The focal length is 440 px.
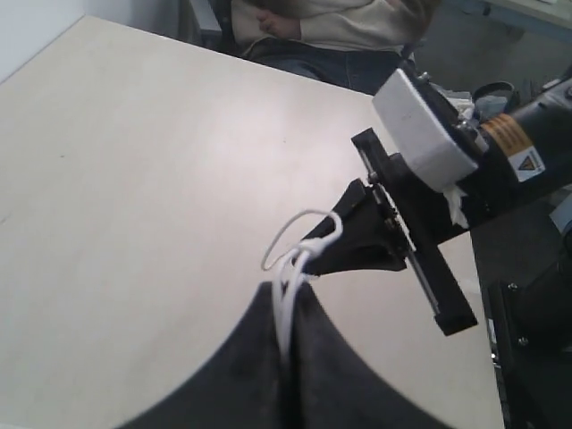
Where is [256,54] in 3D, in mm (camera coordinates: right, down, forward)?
(-68, -337, 1058)

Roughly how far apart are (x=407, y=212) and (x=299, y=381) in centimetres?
22.0

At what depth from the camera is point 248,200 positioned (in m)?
0.572

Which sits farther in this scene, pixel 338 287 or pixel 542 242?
pixel 542 242

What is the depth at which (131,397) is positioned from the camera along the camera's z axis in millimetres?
387

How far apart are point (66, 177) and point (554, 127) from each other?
50.7 centimetres

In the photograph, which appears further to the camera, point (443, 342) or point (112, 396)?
point (443, 342)

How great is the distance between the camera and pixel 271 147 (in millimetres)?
653

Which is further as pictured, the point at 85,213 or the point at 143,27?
the point at 143,27

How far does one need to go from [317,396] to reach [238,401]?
12 millimetres

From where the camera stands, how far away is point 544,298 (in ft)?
1.509

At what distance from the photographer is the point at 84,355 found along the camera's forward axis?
1.322 feet

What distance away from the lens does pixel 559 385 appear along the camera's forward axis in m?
0.442

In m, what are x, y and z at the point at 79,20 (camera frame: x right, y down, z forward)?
(-0.361, -0.308, 0.785)

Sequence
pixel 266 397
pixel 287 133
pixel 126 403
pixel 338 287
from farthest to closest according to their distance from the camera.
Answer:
1. pixel 287 133
2. pixel 338 287
3. pixel 126 403
4. pixel 266 397

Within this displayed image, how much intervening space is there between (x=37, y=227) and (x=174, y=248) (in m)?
0.148

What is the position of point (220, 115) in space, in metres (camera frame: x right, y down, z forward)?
(-0.100, -0.122, 0.682)

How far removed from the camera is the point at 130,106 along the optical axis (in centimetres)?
65.3

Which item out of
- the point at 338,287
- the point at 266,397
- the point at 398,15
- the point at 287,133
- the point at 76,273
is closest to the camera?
the point at 266,397

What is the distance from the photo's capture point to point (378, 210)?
29.0cm

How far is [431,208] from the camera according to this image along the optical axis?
0.909 feet

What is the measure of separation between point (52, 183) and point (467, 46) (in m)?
2.810

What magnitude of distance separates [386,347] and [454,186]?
26.4 cm
